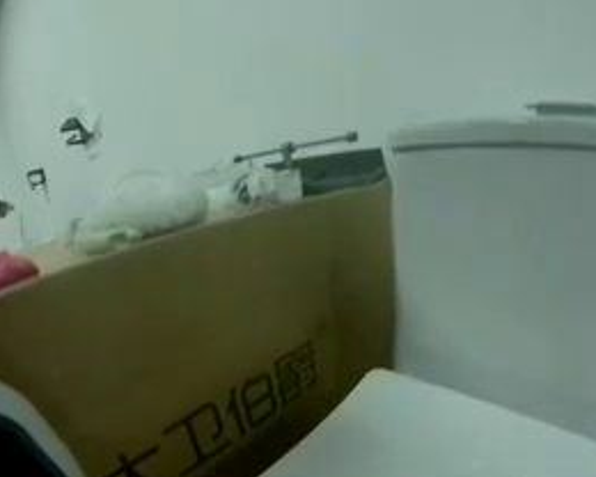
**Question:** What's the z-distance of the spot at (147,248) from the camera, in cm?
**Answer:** 28.6

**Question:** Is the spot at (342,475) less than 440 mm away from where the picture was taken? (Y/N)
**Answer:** Y

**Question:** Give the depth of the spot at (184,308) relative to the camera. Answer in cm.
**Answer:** 31.7

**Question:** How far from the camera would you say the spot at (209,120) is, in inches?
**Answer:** 33.9

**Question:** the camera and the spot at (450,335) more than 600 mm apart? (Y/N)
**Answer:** N

